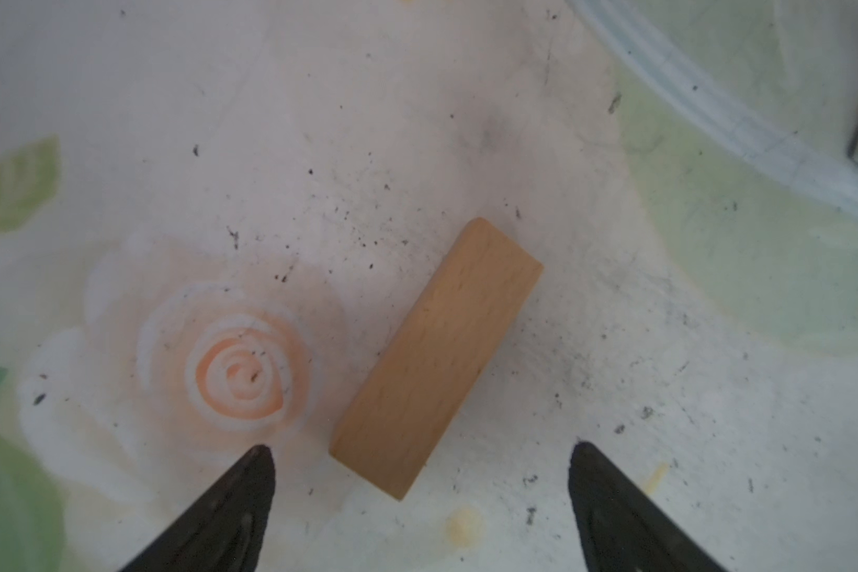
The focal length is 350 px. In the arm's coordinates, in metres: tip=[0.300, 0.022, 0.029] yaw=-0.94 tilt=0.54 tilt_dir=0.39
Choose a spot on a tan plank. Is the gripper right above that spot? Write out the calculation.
Tan plank: at (400, 413)
Spot straight below the gripper: (419, 460)
Gap right in the picture ≈ -0.005 m
Gap up in the picture ≈ 0.012 m
Picture right, in the arm's axes = (cos(yaw), sin(yaw)) = (cos(-0.94), sin(-0.94)) = (0.590, -0.808)
Picture up, in the arm's axes = (-sin(yaw), cos(yaw)) = (0.808, 0.590)
Move = gap right · picture right + gap up · picture up = -0.005 · (0.590, -0.808) + 0.012 · (0.808, 0.590) = (0.007, 0.011) m
Goal = tip + move = (0.300, 0.022) + (0.007, 0.011) = (0.307, 0.033) m
Distance to move = √(0.007² + 0.011²) = 0.013 m
Lined up (within 0.02 m)? 0.013 < 0.02, so yes
